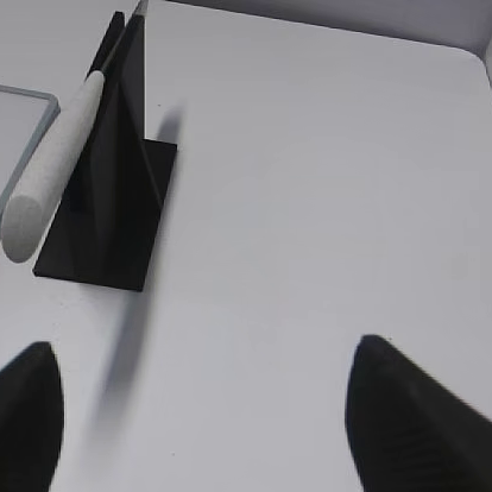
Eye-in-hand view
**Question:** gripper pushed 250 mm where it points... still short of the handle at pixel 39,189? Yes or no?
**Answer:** no

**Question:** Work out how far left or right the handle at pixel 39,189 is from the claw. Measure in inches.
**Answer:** left: 2.9

